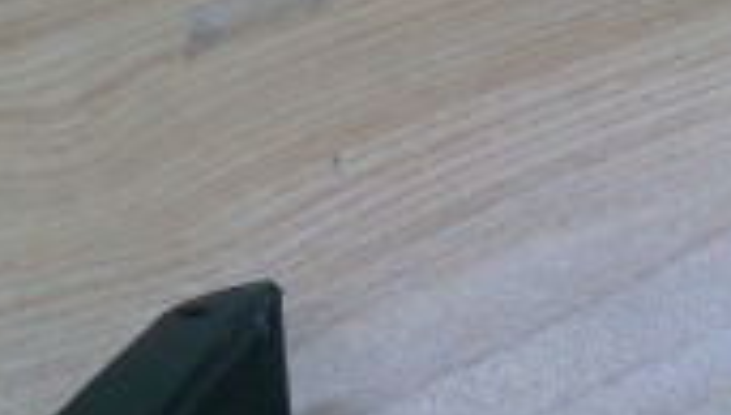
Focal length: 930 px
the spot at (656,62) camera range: 13.5 cm.
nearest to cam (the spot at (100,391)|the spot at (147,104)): The spot at (100,391).
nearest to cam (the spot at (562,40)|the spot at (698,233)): The spot at (698,233).
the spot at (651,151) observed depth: 12.6 cm.
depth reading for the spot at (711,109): 12.9 cm.
